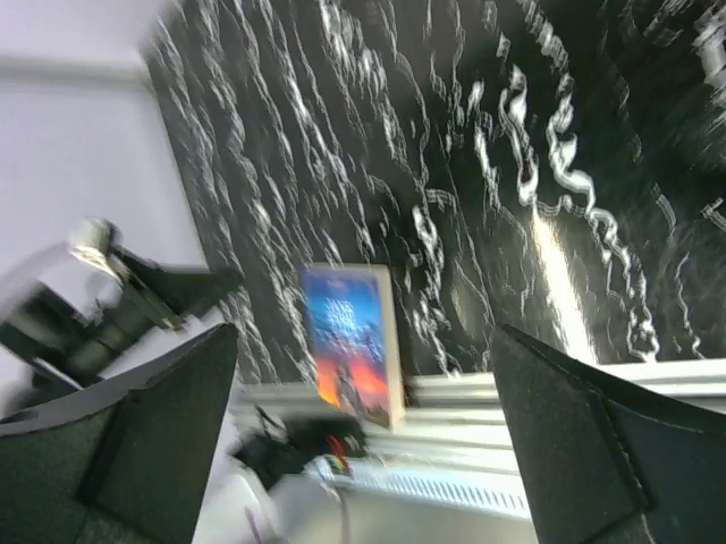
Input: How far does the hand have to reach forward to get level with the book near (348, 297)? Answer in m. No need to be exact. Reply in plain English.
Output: To be level with the book near (348, 297), the gripper must still advance 0.28 meters.
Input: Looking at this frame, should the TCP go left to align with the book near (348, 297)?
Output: yes
